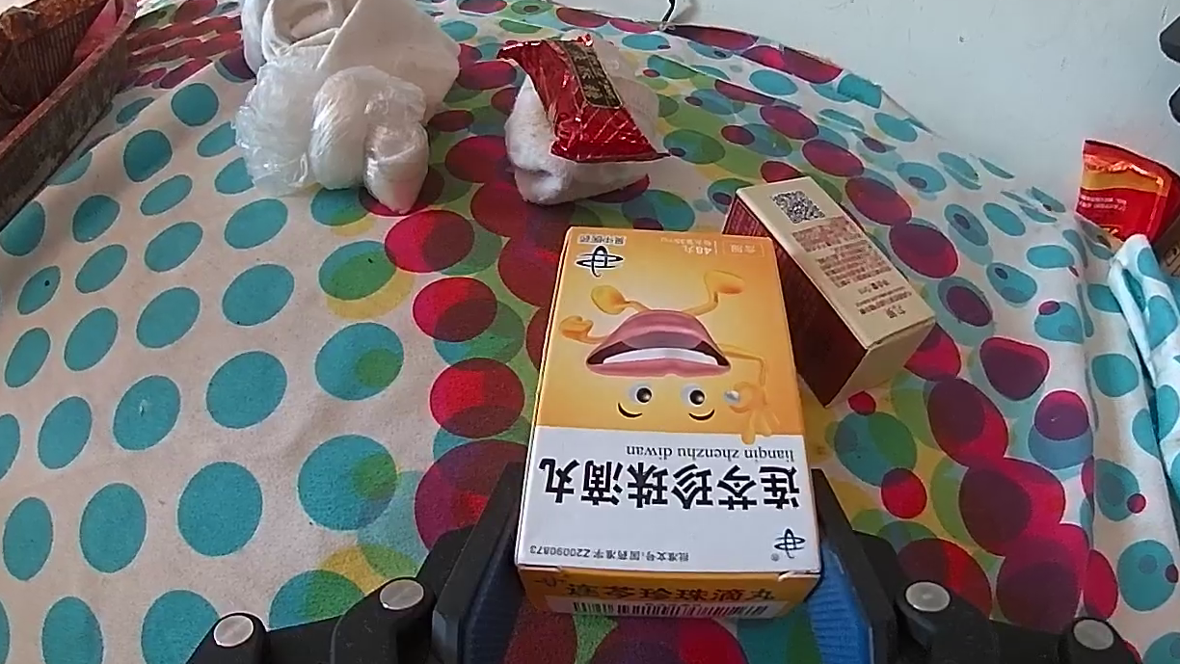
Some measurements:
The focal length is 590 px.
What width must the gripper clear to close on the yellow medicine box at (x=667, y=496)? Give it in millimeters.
Approximately 50 millimeters
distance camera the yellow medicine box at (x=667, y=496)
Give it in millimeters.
Approximately 98 millimeters
